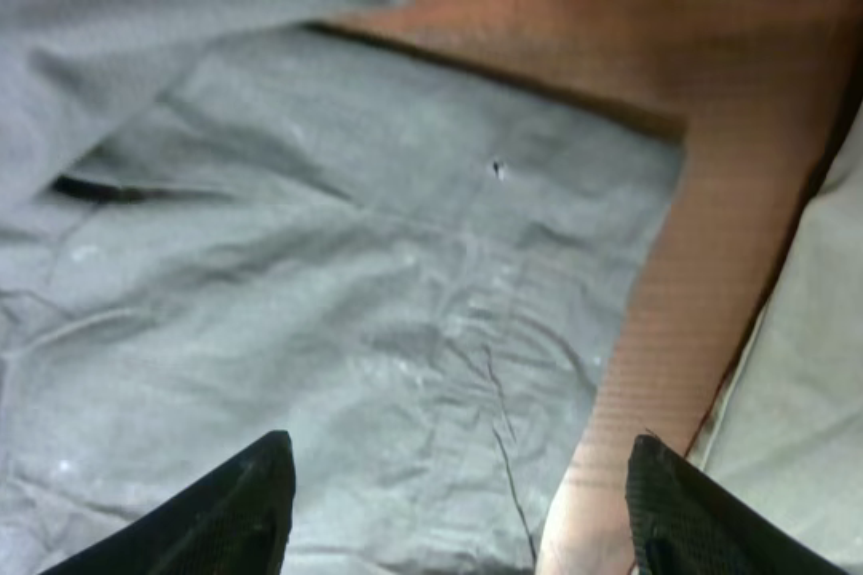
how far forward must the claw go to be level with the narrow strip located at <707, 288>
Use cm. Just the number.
9.4
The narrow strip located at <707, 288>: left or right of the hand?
right
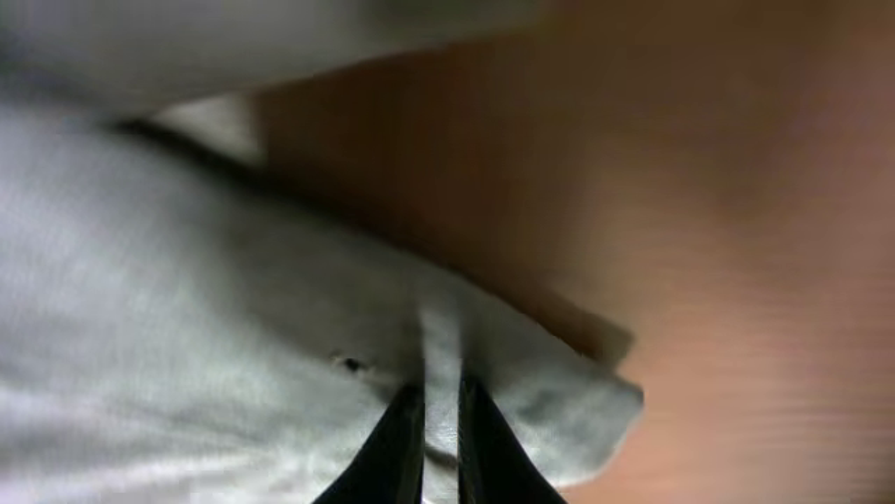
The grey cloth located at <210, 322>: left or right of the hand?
left
